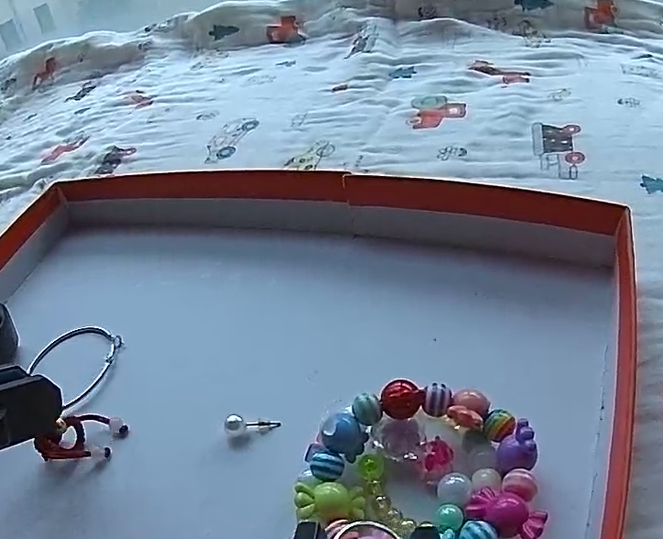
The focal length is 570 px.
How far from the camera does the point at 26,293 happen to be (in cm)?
28.0

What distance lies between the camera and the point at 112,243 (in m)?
0.296

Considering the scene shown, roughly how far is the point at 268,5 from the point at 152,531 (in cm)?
48.4

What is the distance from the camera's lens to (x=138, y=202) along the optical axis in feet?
0.973

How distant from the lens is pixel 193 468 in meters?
0.175

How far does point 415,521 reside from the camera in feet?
0.477

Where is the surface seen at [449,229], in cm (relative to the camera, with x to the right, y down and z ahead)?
(4.9, -1.8, 23.5)

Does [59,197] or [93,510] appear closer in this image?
[93,510]

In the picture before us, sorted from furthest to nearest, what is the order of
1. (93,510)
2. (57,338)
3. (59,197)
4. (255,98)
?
(255,98) → (59,197) → (57,338) → (93,510)

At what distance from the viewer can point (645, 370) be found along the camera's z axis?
6.85 inches

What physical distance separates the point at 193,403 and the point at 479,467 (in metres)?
0.105

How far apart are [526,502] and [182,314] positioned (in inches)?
6.34

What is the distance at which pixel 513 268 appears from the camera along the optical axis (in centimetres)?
22.1

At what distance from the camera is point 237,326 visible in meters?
0.224

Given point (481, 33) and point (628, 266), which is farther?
point (481, 33)

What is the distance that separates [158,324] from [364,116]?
0.191 metres

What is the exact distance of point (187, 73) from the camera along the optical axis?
0.476 meters

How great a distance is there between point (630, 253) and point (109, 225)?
0.268 metres

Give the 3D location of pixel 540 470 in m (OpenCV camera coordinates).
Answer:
(0.063, 0.058, 0.152)

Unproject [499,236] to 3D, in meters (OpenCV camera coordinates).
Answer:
(0.069, -0.015, 0.226)

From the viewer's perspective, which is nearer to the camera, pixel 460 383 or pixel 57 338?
pixel 460 383

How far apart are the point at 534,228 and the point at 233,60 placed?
1.179 feet

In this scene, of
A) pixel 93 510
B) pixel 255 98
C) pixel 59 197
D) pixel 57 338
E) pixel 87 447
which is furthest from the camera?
pixel 255 98
